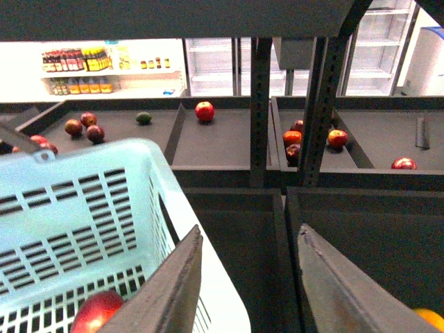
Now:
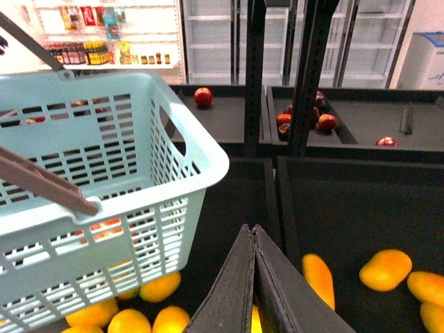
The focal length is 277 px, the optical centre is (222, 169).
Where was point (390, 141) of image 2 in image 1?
[409, 163]
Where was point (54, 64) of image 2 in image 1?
[25, 139]
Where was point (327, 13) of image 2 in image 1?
[341, 37]
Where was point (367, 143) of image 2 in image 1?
[383, 164]
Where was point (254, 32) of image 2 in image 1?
[260, 58]
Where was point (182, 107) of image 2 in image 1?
[180, 196]
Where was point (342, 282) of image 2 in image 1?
out of view
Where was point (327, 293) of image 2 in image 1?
out of view
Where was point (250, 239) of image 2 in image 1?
on the gripper
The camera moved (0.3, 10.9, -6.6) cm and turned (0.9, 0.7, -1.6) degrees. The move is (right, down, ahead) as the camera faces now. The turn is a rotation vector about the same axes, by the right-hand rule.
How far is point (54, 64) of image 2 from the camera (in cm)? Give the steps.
Match in image 1: (25, 139)
Lens distortion: small
With the camera's turn undone = (25, 139) rotated by (-0.9, -0.7, 1.6) degrees = (21, 138)
Parallax in y = 138 - 64 = 74 px
Pixels from centre = 138 - 169 = -31 px
Depth = (focal length × move down - pixels from centre × move ahead) / parallax = (277 × 10.9 - (-31) × (-6.6)) / 74 = (3019.3 - 204.6) / 74 = 2814.7 / 74 = 38.0 cm
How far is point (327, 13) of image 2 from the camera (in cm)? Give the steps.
Match in image 1: (341, 37)
Lens distortion: small
With the camera's turn undone = (341, 37) rotated by (-0.9, -0.7, 1.6) degrees = (340, 46)
Parallax in y = 46 - 13 = 33 px
Pixels from centre = 46 - 169 = -123 px
Depth = (focal length × move down - pixels from centre × move ahead) / parallax = (277 × 10.9 - (-123) × (-6.6)) / 33 = (3019.3 - 811.8) / 33 = 2207.5 / 33 = 66.9 cm
